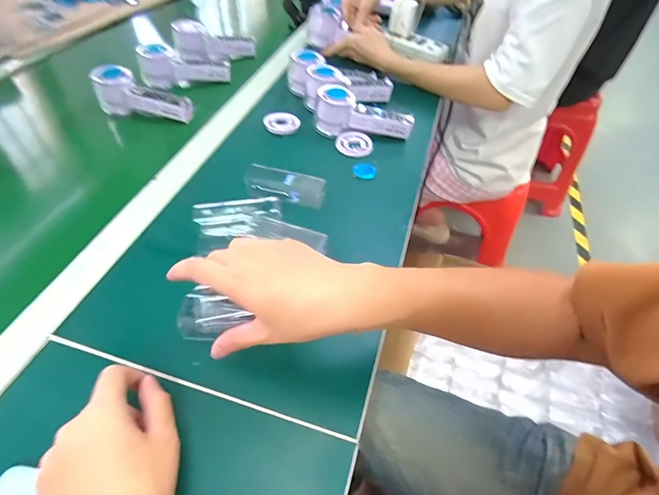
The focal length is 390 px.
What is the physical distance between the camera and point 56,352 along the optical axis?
1.189ft

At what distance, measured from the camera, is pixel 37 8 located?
0.869m

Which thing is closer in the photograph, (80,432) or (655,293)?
(80,432)

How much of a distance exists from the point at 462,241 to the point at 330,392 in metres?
1.269

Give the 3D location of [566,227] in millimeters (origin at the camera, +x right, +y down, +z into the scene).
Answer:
(982, -82, 1627)

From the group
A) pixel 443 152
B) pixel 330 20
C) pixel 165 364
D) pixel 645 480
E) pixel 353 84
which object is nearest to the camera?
pixel 165 364

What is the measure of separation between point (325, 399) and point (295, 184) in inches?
10.23

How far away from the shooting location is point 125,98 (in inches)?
23.88

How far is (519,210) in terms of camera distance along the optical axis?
1.041 m

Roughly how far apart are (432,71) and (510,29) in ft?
0.423

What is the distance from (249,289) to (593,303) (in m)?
0.271

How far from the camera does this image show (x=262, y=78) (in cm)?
77.0

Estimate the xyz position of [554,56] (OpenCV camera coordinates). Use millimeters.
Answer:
(346, -292, 603)

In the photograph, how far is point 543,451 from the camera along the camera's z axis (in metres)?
0.457

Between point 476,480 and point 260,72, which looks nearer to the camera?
point 476,480

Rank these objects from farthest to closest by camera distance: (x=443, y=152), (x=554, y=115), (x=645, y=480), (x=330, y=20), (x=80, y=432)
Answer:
1. (x=554, y=115)
2. (x=443, y=152)
3. (x=330, y=20)
4. (x=645, y=480)
5. (x=80, y=432)

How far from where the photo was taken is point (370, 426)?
1.609 ft

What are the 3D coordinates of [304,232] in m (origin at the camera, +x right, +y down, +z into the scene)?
(-0.026, -0.015, 0.398)

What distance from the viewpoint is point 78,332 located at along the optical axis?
1.235 ft

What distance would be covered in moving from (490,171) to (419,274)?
2.053 feet

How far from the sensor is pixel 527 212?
1.638 metres

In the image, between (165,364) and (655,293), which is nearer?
(655,293)

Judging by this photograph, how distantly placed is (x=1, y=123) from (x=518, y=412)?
229.9 cm
